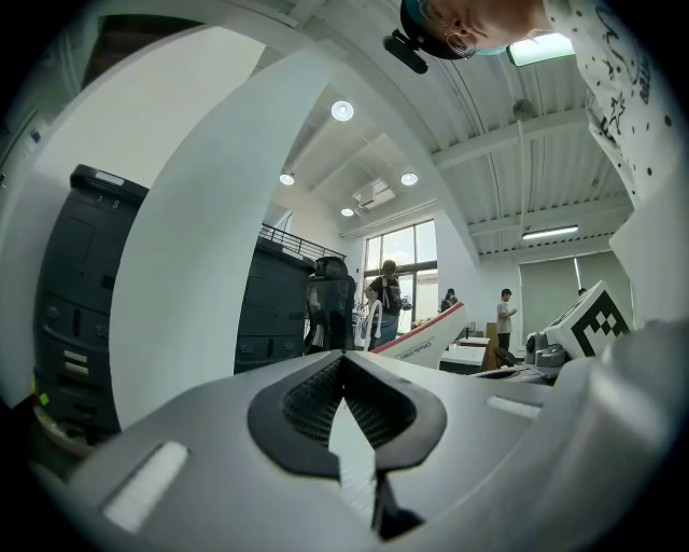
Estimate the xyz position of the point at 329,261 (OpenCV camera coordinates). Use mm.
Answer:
(-102, -78, 1192)

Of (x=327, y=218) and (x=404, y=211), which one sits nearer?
(x=404, y=211)

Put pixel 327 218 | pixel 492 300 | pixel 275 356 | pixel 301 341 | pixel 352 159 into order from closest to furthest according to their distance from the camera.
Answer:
pixel 275 356 → pixel 301 341 → pixel 492 300 → pixel 352 159 → pixel 327 218

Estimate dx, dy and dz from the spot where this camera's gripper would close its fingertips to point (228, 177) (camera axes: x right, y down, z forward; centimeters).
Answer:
(-21.0, -22.0, 11.6)

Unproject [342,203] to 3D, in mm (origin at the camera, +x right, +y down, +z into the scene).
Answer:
(-39, -3006, 6788)

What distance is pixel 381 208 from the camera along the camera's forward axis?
6299 mm

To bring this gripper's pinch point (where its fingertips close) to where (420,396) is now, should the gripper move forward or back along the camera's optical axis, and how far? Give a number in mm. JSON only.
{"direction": "back", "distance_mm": 62}

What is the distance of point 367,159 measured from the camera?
4555 mm

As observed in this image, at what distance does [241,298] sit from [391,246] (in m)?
6.544

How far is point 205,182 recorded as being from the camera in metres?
0.200

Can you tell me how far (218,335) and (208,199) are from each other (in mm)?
217

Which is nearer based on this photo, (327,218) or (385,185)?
(385,185)

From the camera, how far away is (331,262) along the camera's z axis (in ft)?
3.898

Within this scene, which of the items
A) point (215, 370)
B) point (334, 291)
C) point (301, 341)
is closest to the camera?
point (215, 370)

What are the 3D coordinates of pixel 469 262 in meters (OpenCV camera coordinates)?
(3.692, -0.275, 4.060)

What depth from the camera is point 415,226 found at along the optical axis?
566.0 cm

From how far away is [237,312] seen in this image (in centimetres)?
22.9

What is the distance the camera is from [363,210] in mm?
6817

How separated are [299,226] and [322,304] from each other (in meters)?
5.797

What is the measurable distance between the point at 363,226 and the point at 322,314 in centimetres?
614.6

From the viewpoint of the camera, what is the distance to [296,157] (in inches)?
187.33

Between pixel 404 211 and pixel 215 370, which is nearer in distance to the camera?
pixel 215 370

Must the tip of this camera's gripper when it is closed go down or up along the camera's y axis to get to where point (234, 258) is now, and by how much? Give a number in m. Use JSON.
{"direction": "up", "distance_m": 0.075}

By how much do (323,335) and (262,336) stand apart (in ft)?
1.802

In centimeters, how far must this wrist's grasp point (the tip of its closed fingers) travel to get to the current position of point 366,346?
52.3

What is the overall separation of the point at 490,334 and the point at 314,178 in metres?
7.590

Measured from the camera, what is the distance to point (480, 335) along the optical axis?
342.7cm
